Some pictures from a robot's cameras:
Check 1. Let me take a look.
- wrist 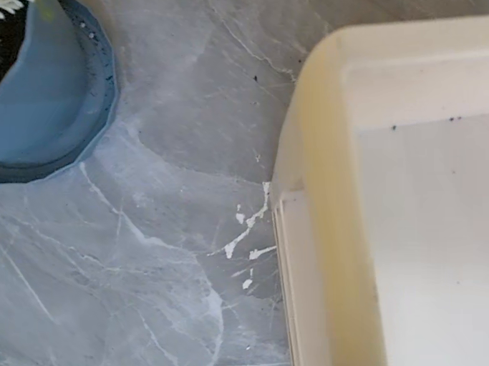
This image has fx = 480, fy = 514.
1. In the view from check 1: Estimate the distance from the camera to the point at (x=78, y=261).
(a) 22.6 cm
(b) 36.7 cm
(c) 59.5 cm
(b) 36.7 cm
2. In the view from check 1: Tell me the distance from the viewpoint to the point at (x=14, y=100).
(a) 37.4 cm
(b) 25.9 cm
(b) 25.9 cm
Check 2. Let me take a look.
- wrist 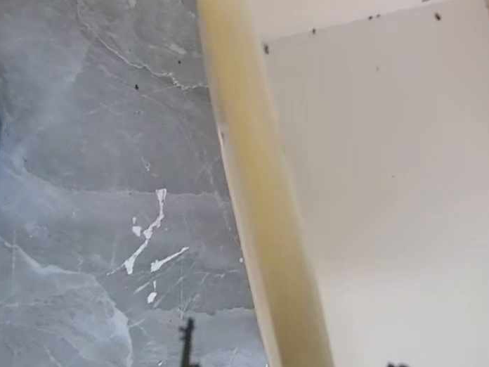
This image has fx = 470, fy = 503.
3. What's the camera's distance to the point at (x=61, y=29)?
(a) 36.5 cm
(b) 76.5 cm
(a) 36.5 cm
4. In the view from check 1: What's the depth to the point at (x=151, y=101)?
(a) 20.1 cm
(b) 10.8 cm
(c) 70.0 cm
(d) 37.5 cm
(d) 37.5 cm
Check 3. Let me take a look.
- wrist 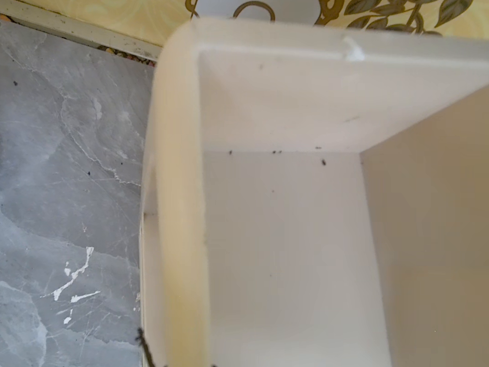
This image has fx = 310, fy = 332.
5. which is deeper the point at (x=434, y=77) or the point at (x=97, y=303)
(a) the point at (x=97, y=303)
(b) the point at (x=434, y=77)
(a) the point at (x=97, y=303)
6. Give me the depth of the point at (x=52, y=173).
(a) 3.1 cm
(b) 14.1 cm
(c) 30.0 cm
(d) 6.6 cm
(c) 30.0 cm
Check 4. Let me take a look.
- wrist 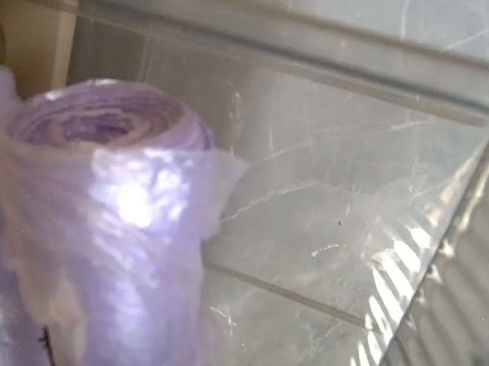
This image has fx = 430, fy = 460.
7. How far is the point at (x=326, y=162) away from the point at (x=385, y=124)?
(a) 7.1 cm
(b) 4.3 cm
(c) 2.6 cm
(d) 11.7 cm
(c) 2.6 cm
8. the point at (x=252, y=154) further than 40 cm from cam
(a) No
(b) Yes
(a) No
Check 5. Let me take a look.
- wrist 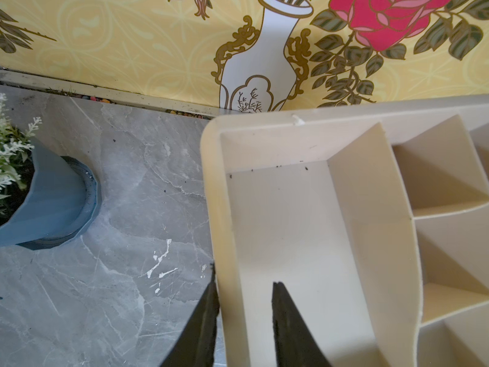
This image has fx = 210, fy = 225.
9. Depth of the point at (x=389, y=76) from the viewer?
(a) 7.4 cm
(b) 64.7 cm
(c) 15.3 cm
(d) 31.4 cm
(d) 31.4 cm
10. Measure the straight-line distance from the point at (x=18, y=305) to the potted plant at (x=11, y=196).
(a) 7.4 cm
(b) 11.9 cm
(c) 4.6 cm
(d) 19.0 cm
(d) 19.0 cm
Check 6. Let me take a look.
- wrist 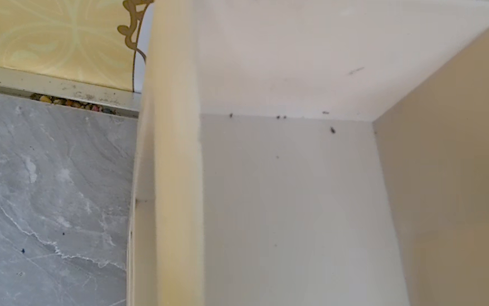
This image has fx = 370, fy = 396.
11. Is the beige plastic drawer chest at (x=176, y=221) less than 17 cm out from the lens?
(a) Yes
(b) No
(a) Yes
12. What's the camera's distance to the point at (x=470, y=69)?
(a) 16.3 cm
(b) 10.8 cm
(a) 16.3 cm
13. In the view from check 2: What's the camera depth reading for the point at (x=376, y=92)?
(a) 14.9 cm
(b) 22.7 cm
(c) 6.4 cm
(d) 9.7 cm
(a) 14.9 cm
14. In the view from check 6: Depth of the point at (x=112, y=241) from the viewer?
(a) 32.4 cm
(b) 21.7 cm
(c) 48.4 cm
(a) 32.4 cm
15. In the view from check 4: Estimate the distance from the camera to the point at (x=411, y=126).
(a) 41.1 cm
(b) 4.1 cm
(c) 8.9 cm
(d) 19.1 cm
(d) 19.1 cm
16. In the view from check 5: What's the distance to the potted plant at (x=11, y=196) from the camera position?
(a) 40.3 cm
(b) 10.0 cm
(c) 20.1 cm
(c) 20.1 cm
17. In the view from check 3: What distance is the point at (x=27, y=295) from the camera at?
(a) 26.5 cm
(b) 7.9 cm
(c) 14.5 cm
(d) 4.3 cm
(a) 26.5 cm
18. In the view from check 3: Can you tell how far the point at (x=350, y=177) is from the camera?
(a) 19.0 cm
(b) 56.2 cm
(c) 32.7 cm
(a) 19.0 cm
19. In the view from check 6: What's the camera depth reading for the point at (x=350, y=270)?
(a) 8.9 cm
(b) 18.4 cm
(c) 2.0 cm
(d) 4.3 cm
(b) 18.4 cm
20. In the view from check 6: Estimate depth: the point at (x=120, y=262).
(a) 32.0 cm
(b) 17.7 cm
(a) 32.0 cm
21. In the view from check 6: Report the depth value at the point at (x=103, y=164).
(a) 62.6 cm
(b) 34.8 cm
(b) 34.8 cm
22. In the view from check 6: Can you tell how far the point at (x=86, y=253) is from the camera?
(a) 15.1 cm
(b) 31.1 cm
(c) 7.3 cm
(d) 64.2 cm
(b) 31.1 cm
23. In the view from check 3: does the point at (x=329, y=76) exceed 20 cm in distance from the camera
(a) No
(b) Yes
(a) No
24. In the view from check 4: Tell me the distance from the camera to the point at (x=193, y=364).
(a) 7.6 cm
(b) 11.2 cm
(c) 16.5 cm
(a) 7.6 cm
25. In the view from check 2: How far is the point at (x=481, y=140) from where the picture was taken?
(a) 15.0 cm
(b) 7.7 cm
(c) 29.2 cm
(a) 15.0 cm
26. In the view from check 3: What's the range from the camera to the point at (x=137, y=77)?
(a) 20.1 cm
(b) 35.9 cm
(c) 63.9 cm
(b) 35.9 cm
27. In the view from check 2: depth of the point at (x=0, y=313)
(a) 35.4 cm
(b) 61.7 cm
(a) 35.4 cm
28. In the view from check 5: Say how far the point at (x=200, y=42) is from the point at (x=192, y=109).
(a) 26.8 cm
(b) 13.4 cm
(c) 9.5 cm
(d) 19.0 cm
(b) 13.4 cm
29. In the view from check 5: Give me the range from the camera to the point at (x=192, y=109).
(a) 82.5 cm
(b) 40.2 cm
(b) 40.2 cm
